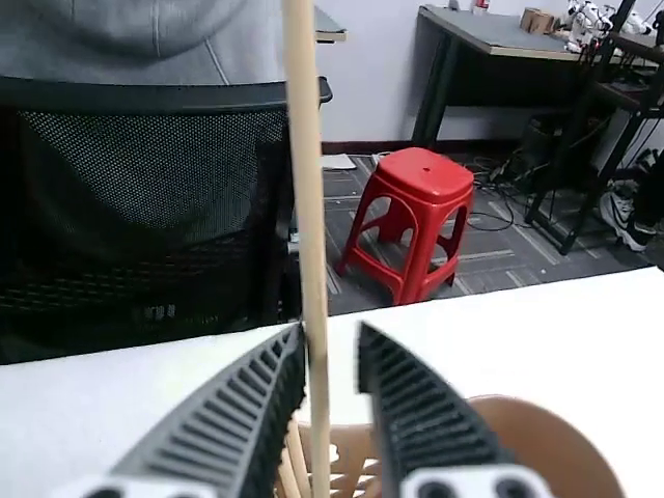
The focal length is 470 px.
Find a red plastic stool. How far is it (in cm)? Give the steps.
Pixel: (425, 186)
Opposite edges: (389, 287), (438, 155)
Apparent size = √((438 − 389)² + (287 − 155)²) = 141 px
Actual size ≈ 42.6 cm
Distance from the camera = focal length × actual size / apparent size = 470 × 42.6 / 141 = 142.0 cm
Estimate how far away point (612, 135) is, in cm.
202.5
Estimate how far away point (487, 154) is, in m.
2.351
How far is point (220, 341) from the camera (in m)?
0.383
